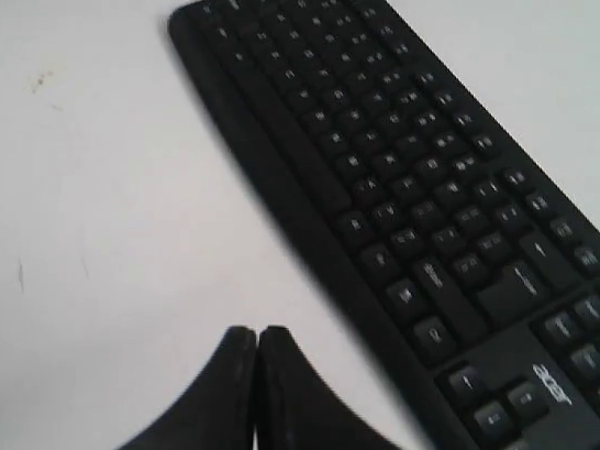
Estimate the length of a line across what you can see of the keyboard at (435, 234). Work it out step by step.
Physical span ≈ 14.0 cm
Edges: (337, 306), (534, 164)
Span in pixels = sqrt((534 - 337)^2 + (306 - 164)^2) = 243 px
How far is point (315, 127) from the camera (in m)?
0.322
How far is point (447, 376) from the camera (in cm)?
25.4
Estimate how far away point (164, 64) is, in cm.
36.6
